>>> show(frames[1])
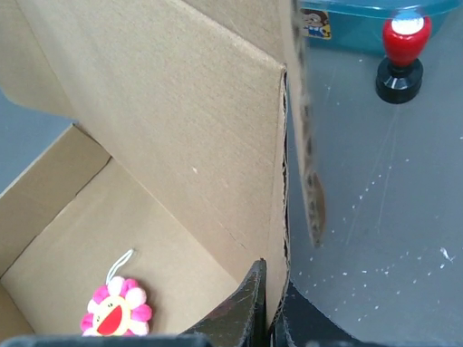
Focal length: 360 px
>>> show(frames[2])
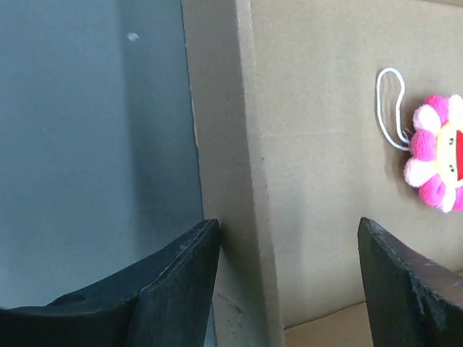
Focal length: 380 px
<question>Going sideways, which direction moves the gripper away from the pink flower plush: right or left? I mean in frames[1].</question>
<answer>Right</answer>
